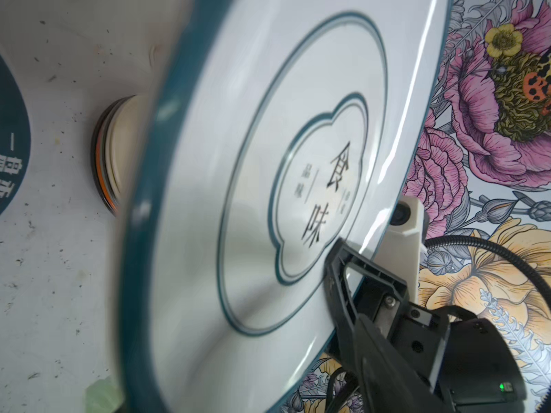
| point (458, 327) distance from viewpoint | 7.9 inches |
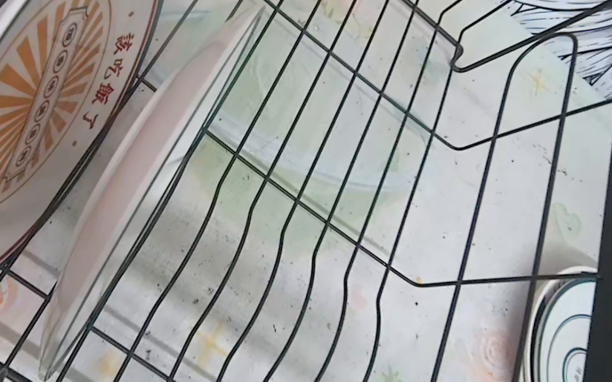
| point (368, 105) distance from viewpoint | 16.7 inches |
